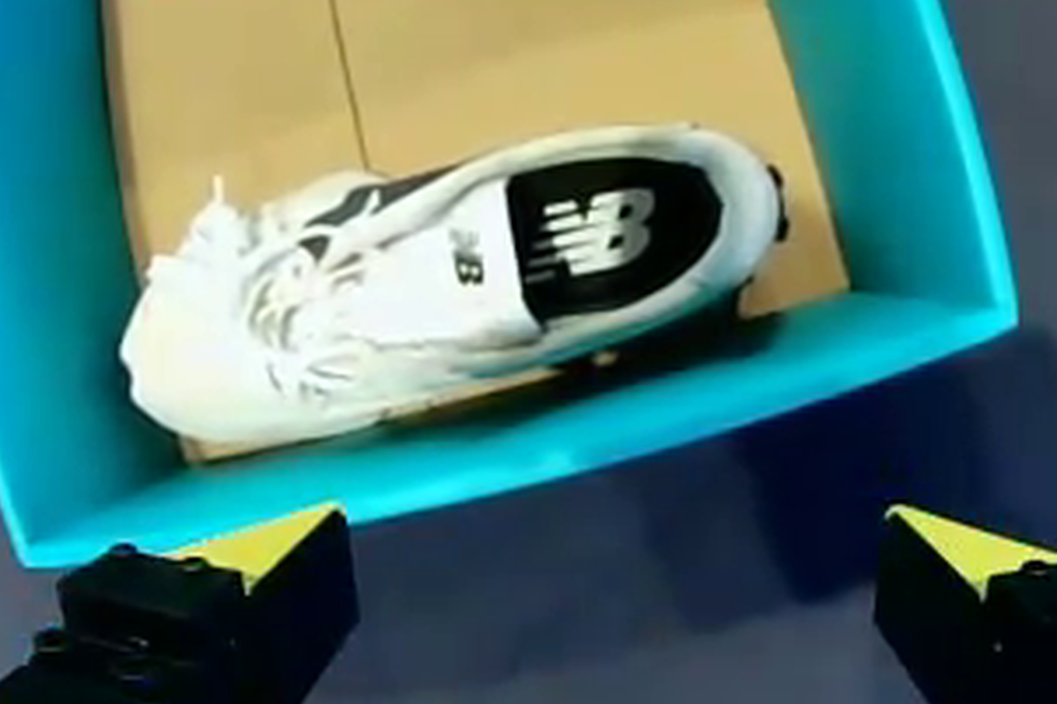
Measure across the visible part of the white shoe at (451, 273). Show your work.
Physical size ≈ 7.8 cm
Edges: (435, 172), (472, 396)
Size in the image = √((472 − 435)² + (396 − 172)²) = 227 px
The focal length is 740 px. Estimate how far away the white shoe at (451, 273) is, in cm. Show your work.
Depth = focal length × physical size / size in the image = 740 × 7.8 / 227 = 25.4 cm
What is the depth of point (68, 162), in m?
0.29
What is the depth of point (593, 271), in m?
0.28
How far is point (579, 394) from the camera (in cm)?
28.0
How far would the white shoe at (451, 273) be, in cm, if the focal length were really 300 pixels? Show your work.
Depth = focal length × physical size / size in the image = 300 × 7.8 / 227 = 10.3 cm
